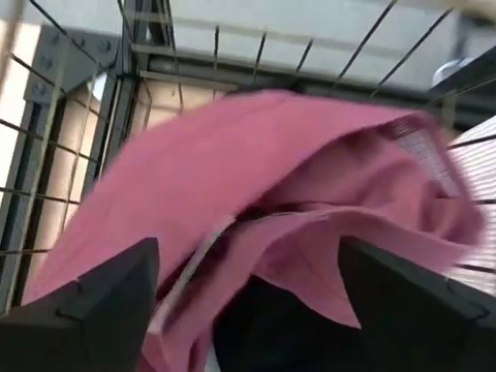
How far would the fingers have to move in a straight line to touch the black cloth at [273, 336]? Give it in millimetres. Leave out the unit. 157
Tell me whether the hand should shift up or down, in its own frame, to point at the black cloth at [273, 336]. down
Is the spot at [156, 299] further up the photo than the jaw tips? no
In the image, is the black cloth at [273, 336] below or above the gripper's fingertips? below
